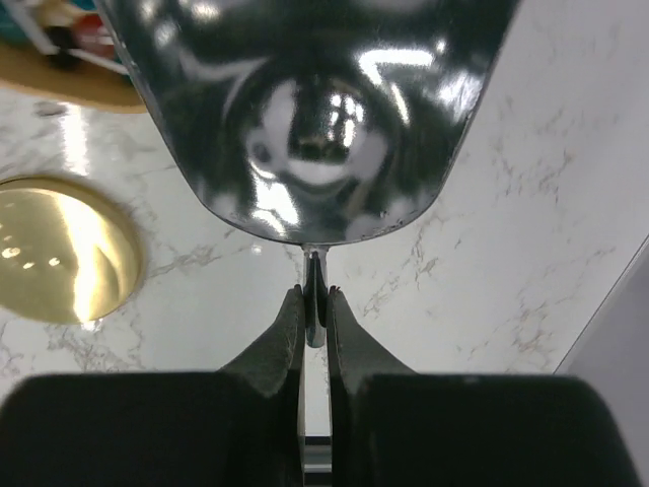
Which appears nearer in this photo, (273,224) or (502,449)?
(502,449)

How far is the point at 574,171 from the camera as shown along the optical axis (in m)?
0.23

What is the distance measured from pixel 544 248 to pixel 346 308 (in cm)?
19.0

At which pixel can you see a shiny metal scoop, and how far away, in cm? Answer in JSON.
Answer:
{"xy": [314, 112], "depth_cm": 8.8}

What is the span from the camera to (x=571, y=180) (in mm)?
233

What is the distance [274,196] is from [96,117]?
0.13 meters

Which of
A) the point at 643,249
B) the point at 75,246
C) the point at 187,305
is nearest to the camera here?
the point at 75,246

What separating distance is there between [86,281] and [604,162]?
0.30 metres

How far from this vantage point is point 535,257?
0.26 meters

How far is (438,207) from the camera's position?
229 mm

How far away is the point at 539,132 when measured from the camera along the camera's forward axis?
21.5cm

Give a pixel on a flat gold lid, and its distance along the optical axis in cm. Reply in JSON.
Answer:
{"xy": [55, 248], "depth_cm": 19.7}

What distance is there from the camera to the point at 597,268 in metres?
0.27

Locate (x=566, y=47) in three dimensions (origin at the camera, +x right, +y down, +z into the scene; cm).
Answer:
(12.0, -9.8, 19.4)

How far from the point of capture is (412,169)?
0.10 m

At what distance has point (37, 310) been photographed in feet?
0.70

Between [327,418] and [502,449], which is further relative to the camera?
[327,418]

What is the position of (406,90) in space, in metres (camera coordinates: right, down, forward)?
(0.018, -0.034, 0.086)

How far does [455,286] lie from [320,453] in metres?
0.19
